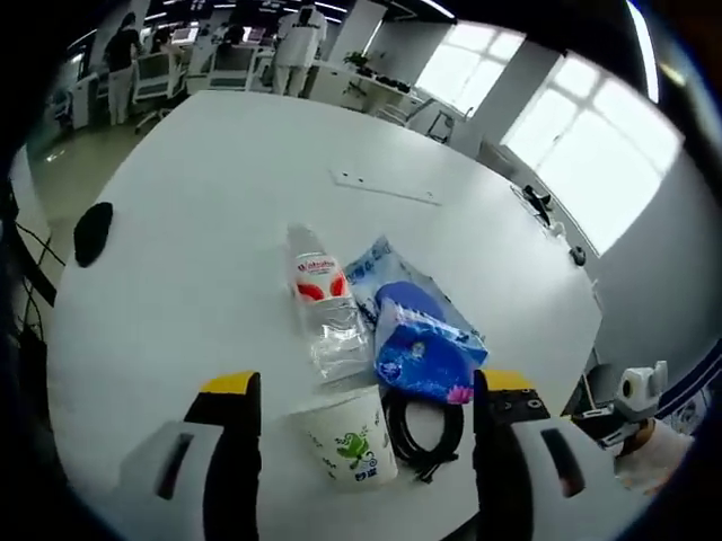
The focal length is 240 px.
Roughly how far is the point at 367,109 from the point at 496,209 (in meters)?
3.52

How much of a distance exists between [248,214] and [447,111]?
12.037ft

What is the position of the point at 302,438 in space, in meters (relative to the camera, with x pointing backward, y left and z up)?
(-0.166, 0.058, -0.152)

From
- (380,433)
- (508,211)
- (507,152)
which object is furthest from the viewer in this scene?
(507,152)

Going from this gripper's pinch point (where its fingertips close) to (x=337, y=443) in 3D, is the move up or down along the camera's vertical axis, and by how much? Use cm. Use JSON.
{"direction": "down", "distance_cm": 7.1}

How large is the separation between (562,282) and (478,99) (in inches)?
121.58

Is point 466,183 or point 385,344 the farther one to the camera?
point 466,183

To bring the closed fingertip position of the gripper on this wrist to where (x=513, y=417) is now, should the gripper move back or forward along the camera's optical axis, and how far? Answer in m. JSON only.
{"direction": "back", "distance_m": 0.065}

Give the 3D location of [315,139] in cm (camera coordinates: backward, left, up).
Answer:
(-51.5, 13.1, 32.0)

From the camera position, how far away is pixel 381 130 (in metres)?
0.78

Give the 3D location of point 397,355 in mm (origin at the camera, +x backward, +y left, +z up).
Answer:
(-226, -29, -87)

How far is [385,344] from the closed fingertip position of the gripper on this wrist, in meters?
0.10

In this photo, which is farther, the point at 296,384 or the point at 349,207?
the point at 349,207

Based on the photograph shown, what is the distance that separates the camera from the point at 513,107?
6.459 ft

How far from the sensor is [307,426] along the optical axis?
0.461 ft

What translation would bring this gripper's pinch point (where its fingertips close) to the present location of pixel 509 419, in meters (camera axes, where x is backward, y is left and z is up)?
(0.065, -0.051, -0.002)

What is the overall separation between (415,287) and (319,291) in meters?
0.16

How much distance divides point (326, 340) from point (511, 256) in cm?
56.9

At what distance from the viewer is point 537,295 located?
0.52 meters

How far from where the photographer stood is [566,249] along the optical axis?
1.17m

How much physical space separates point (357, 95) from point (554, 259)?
4478 mm

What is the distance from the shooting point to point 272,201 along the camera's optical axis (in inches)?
12.89

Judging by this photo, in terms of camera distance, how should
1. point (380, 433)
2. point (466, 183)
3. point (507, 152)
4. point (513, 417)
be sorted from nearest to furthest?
point (513, 417)
point (380, 433)
point (466, 183)
point (507, 152)

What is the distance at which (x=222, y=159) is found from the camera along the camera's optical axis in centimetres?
33.9

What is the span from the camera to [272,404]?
6.91 inches

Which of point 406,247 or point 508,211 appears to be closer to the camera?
point 406,247

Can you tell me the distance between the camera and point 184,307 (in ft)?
0.61
